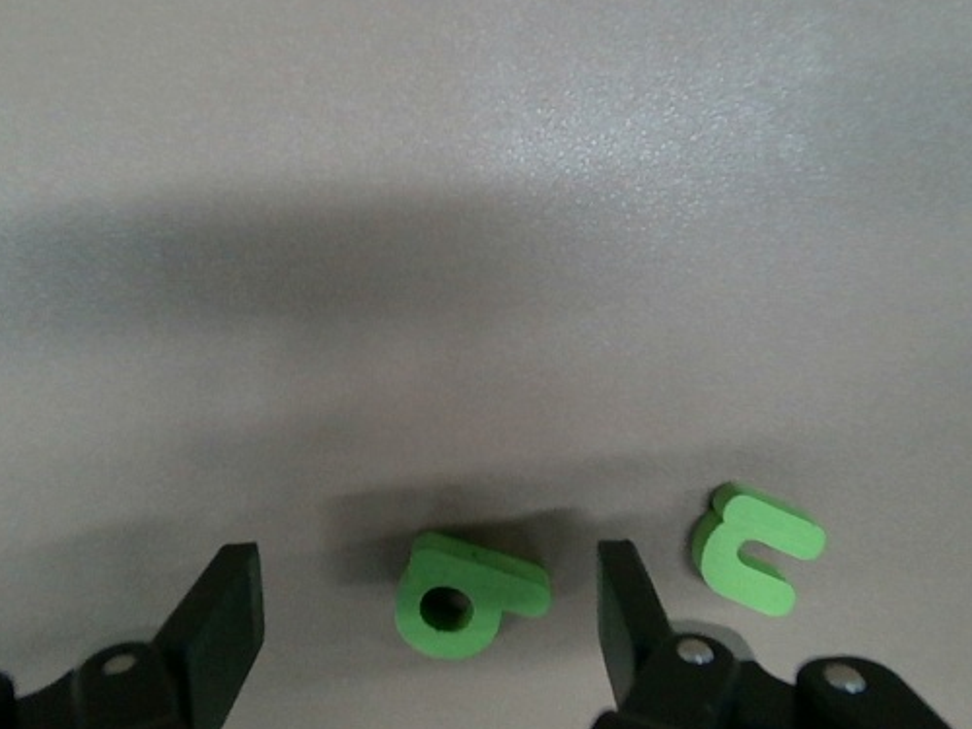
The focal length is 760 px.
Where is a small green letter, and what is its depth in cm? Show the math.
Location: (459, 586)
Edges: (455, 657), (488, 551)
Size in pixels = sqrt((488 - 455)^2 + (657 - 551)^2) = 111 px
Real size ≈ 2.4 cm
Distance from the camera = focal length * real size / size in pixels = 760 * 2.4 / 111 = 16.4 cm
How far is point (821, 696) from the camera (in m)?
0.098
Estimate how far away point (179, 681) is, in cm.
11.5
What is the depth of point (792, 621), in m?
0.173
